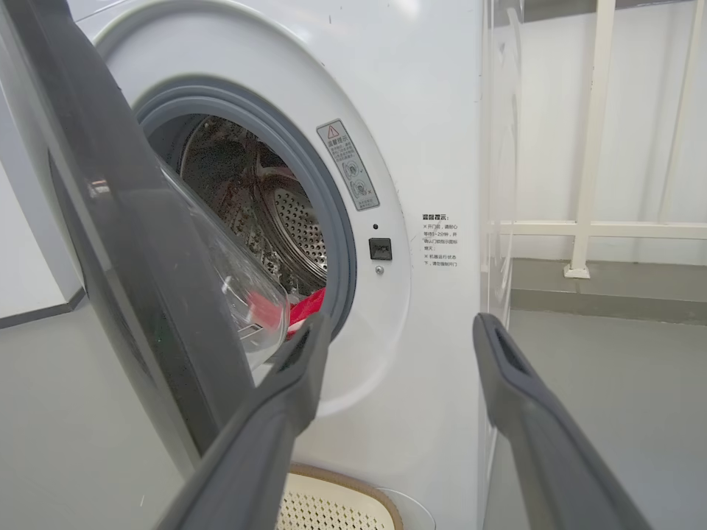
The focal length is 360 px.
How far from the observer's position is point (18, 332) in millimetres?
1472

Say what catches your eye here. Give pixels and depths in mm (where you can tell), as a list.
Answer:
- white railing (593, 149): 835 mm
- clothes (305, 305)
- washing machine (426, 111): 260 mm

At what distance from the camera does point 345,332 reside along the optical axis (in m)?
0.405

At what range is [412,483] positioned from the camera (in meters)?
0.436

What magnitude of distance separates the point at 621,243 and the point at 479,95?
100.4 cm

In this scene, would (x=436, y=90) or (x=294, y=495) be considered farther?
(x=294, y=495)

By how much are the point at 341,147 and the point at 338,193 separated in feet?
0.141

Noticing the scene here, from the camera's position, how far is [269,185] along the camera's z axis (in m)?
0.775

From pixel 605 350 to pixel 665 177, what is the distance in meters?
0.474

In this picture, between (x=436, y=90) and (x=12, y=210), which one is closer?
(x=436, y=90)

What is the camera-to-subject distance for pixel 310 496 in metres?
0.502

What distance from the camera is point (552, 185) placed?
3.119ft

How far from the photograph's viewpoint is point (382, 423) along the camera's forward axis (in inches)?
16.29

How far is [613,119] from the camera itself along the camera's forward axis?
2.747 feet

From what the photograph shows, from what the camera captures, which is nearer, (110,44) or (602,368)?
(110,44)

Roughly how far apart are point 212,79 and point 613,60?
3.091 ft

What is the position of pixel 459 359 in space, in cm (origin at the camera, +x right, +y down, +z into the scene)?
(10.1, 9.0, 33.5)

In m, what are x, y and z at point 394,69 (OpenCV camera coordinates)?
(0.029, -0.143, 0.258)
